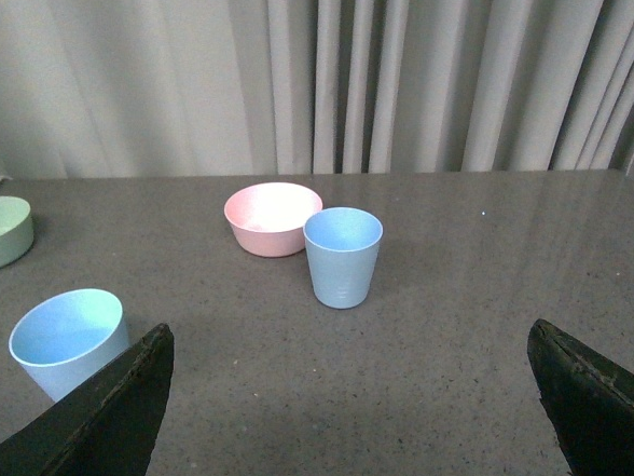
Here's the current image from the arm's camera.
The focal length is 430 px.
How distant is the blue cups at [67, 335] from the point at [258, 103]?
41.8 cm
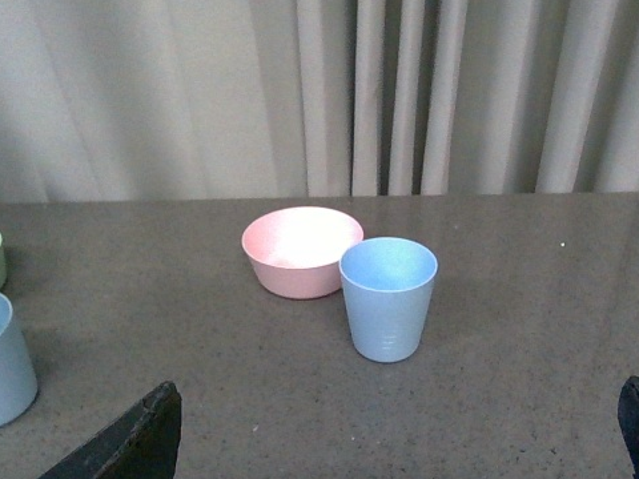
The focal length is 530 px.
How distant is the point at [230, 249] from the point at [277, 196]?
14.1 cm
